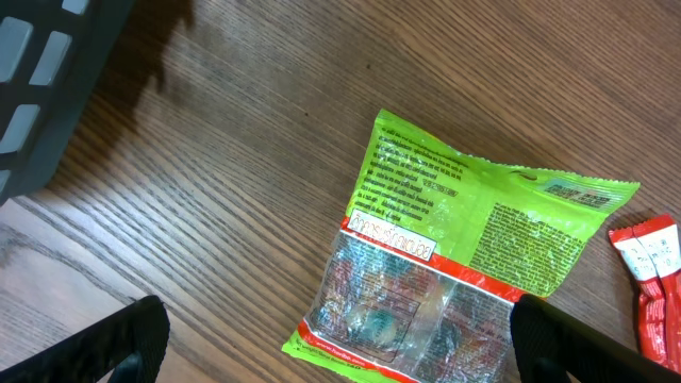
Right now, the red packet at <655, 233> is 8.5 in from the gripper tips.
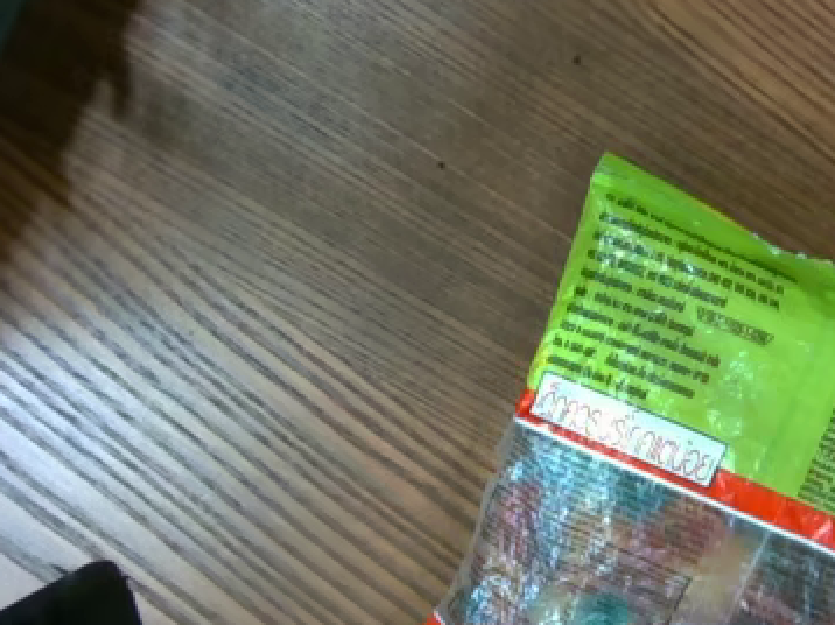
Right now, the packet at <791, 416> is 4.6 in from the gripper tips.
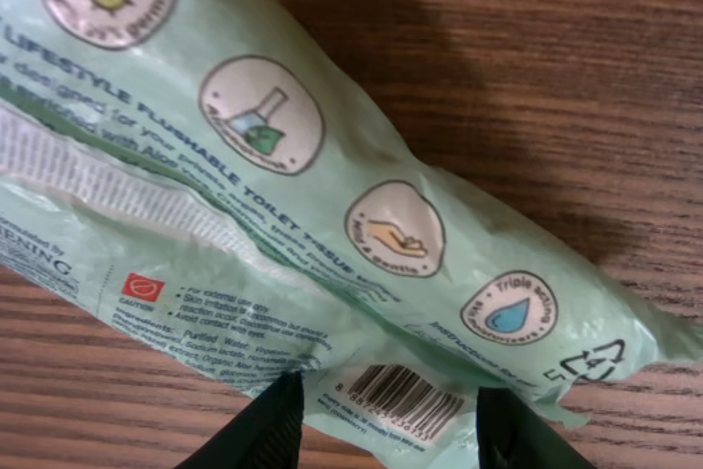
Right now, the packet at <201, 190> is 2.2 in from the gripper tips.
